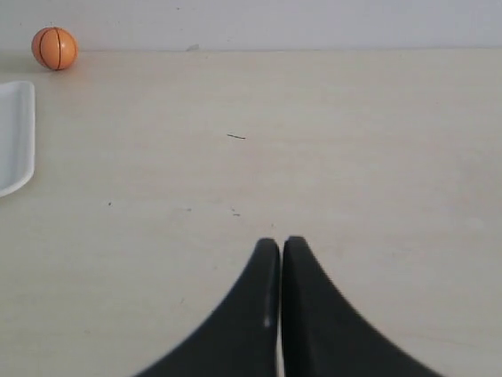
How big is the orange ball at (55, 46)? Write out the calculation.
True span ≈ 5.7 cm
Edges: (40, 63), (69, 33)
Apparent span = √((69 - 40)² + (63 - 33)²) = 42 px
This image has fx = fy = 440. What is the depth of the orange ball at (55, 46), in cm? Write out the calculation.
Depth = focal length · true span / apparent span = 440 · 5.7 / 42 = 59.7 cm
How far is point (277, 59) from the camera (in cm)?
65.2
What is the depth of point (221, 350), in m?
0.067
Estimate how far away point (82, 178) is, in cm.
44.0
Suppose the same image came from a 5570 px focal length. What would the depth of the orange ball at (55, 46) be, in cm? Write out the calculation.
Depth = focal length · true span / apparent span = 5570 · 5.7 / 42 = 755.9 cm
